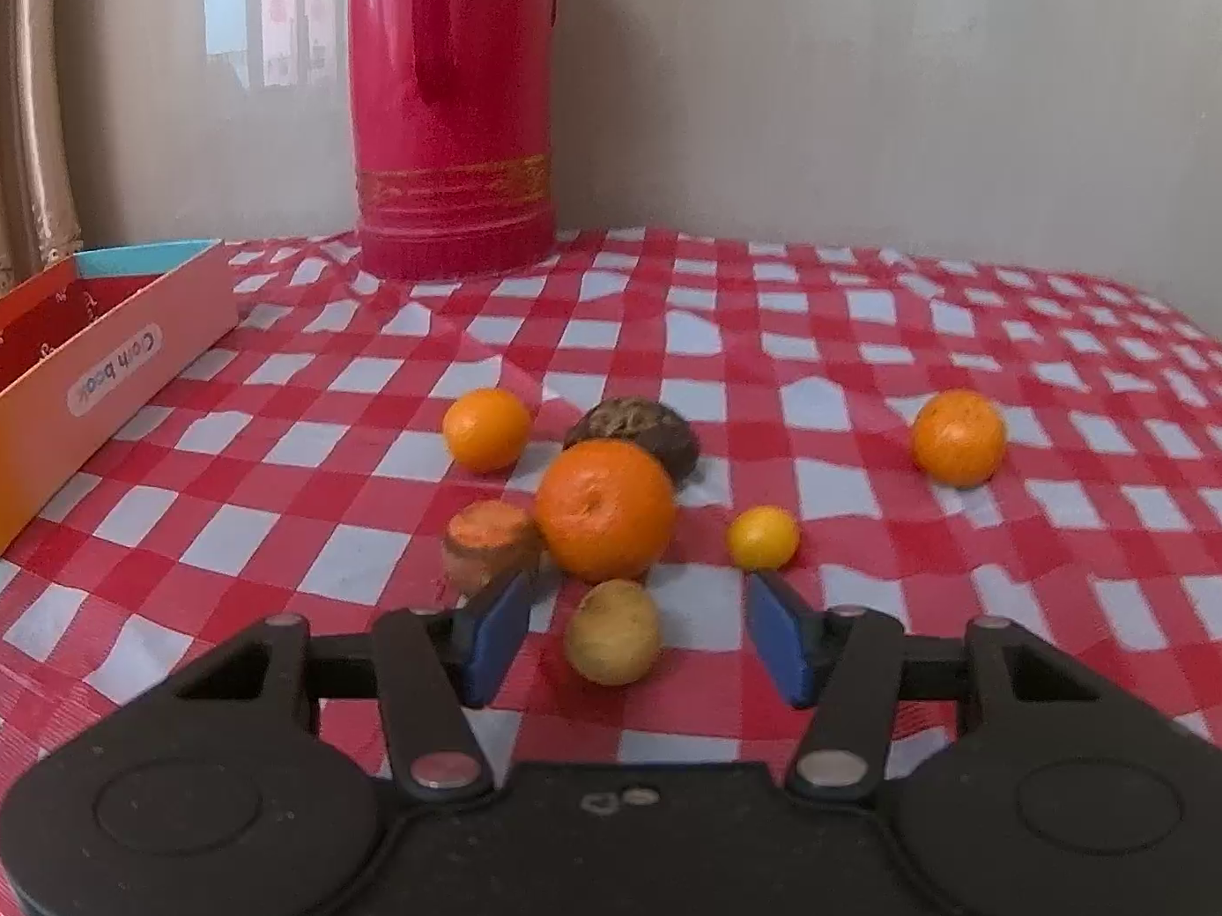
[request] Should someone behind the camera, looking the same way, grab the box seen at column 87, row 367 with their left or right hand to avoid reaching across their body?
[reply] Left.
[request] Would you be wrong to say the box seen at column 87, row 367 is in neither the centre nor the left of the picture?
[reply] Yes.
